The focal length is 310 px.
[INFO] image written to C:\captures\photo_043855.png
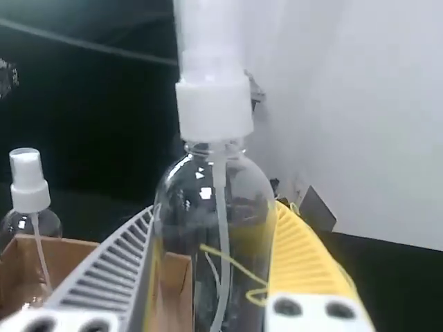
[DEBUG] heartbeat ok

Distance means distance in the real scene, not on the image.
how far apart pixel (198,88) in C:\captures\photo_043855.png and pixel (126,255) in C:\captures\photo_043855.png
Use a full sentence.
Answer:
A string stretched from pixel (198,88) in C:\captures\photo_043855.png to pixel (126,255) in C:\captures\photo_043855.png would measure 5.7 cm.
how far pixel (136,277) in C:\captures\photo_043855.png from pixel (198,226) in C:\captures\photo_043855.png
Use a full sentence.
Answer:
The 3D distance between pixel (136,277) in C:\captures\photo_043855.png and pixel (198,226) in C:\captures\photo_043855.png comes to 2.5 cm.
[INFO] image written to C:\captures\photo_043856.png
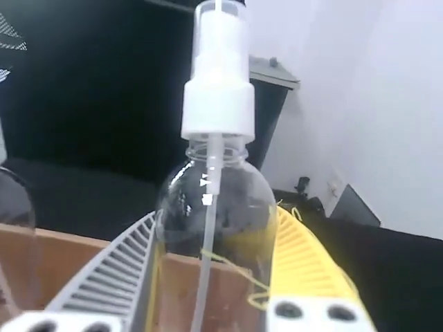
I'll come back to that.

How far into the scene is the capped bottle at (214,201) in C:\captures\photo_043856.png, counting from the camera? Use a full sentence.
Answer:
Looking through the camera, the capped bottle at (214,201) in C:\captures\photo_043856.png is about 10.1 cm away.
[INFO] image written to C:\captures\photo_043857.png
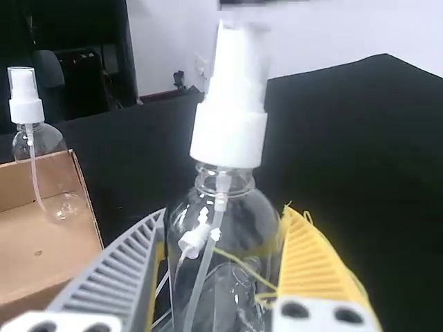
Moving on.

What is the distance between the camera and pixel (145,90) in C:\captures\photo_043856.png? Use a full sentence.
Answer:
Seen from the camera, pixel (145,90) in C:\captures\photo_043856.png lies at a depth of 57.9 cm.
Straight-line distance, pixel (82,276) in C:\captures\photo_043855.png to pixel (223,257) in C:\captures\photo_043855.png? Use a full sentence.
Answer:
The Euclidean distance from pixel (82,276) in C:\captures\photo_043855.png to pixel (223,257) in C:\captures\photo_043855.png measures 4.4 cm.
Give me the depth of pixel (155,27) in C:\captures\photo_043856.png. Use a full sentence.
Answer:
Relative to the camera, pixel (155,27) in C:\captures\photo_043856.png sits at a depth of 53.7 cm.
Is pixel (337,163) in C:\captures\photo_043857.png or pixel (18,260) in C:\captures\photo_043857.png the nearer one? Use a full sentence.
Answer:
Between pixel (18,260) in C:\captures\photo_043857.png and pixel (337,163) in C:\captures\photo_043857.png, the nearer to the camera turns out to be pixel (18,260) in C:\captures\photo_043857.png.
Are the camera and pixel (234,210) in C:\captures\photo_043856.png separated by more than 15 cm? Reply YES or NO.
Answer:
NO
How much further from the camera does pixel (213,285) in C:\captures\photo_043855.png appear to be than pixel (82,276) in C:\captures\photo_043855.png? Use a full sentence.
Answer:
The additional distance from the camera to pixel (213,285) in C:\captures\photo_043855.png, beyond pixel (82,276) in C:\captures\photo_043855.png, is 2.4 cm.
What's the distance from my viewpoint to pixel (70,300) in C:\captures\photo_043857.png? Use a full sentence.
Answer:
Looking through the camera, pixel (70,300) in C:\captures\photo_043857.png is about 8.1 cm away.
